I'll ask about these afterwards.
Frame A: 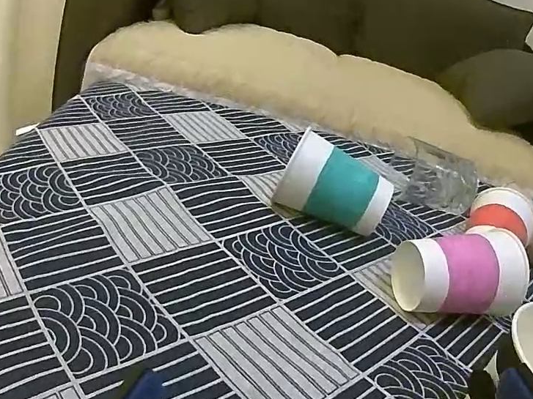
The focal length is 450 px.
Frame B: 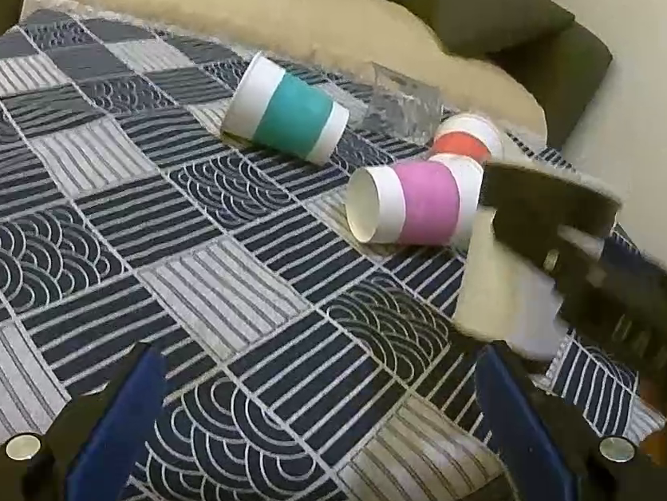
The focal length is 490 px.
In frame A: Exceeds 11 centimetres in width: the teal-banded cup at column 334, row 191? No
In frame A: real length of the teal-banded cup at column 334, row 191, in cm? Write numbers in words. Nine centimetres
